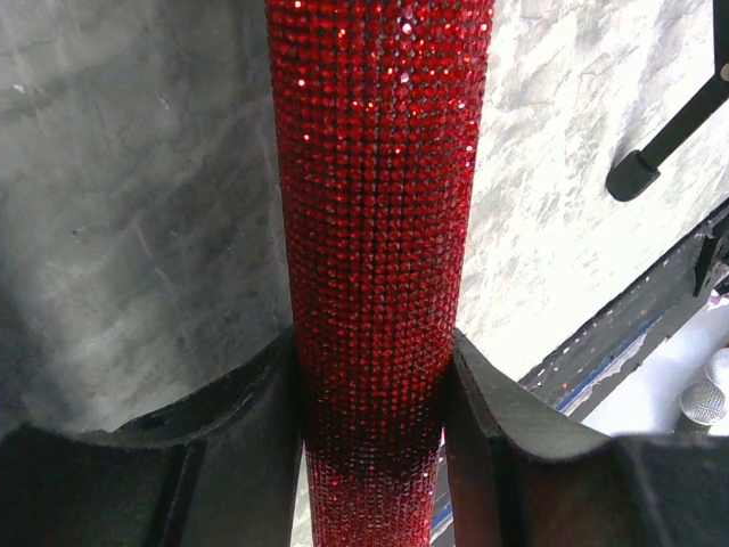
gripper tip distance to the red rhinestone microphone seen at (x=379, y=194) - 2.9 in
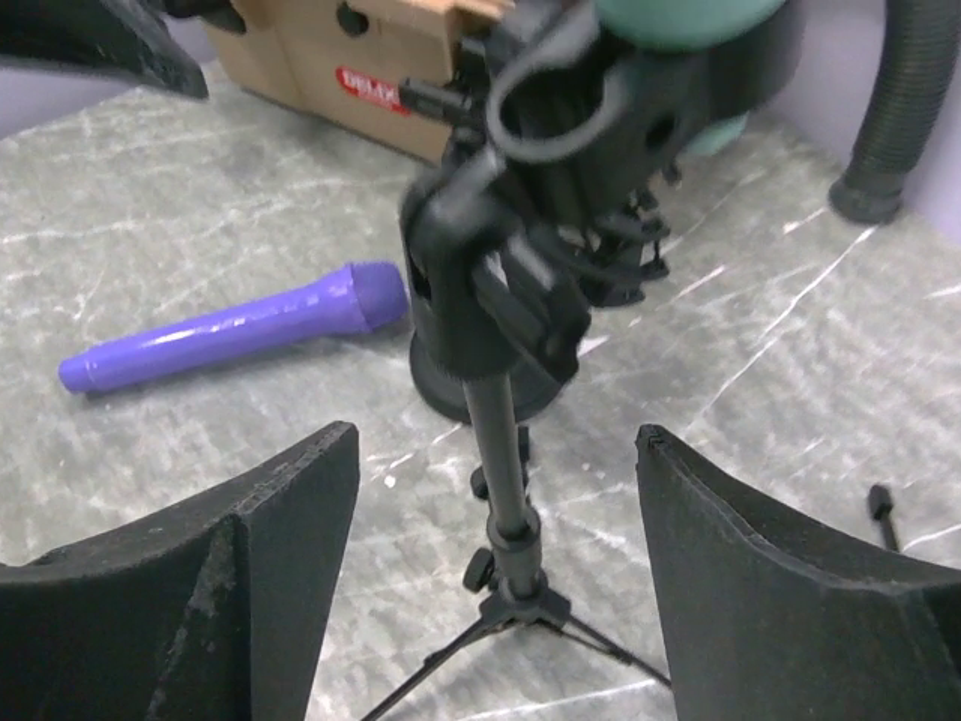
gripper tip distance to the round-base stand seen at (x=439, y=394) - 11.0 in
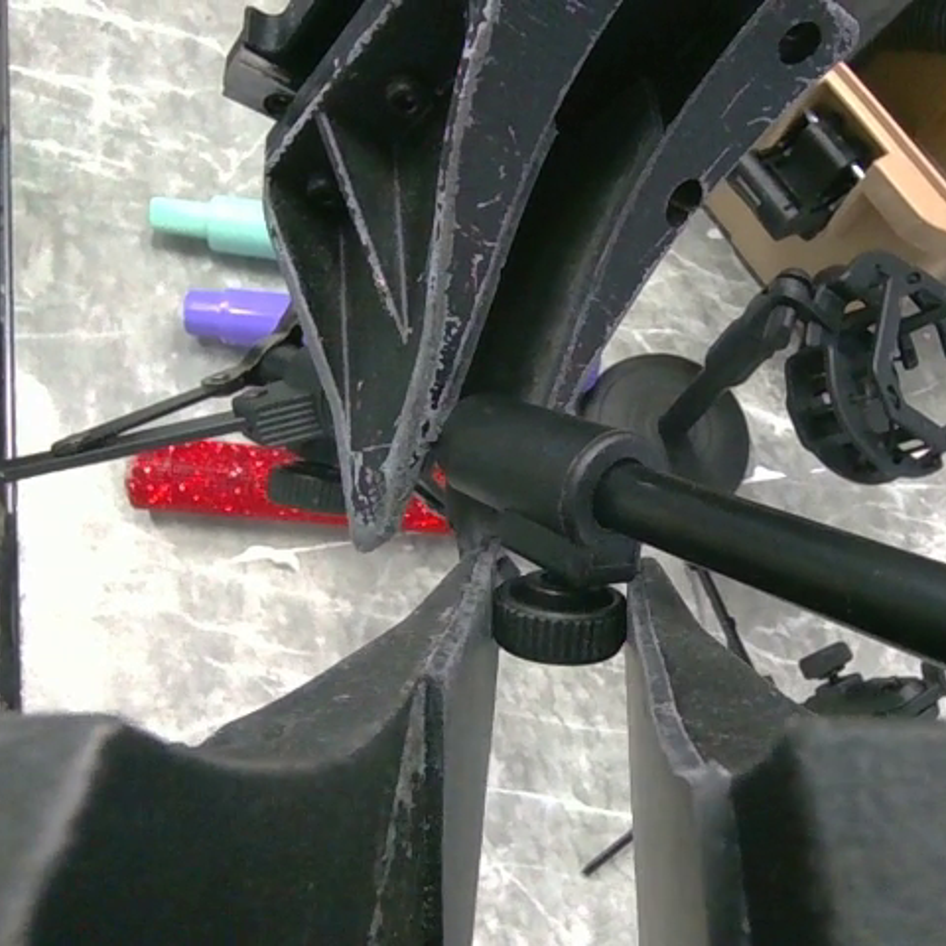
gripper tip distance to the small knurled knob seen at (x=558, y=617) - 0.8 in
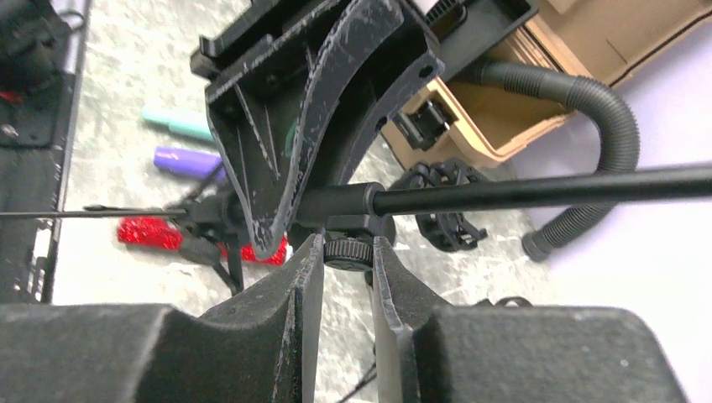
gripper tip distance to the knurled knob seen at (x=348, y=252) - 0.3 in
